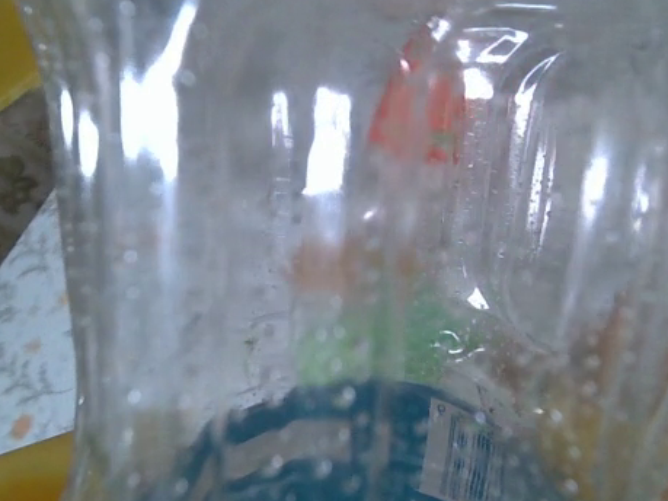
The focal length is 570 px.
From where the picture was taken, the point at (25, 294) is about 20.9 in away.
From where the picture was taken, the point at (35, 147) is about 24.6 in away.
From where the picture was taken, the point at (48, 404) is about 17.7 in away.
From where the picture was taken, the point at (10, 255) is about 22.5 in away.
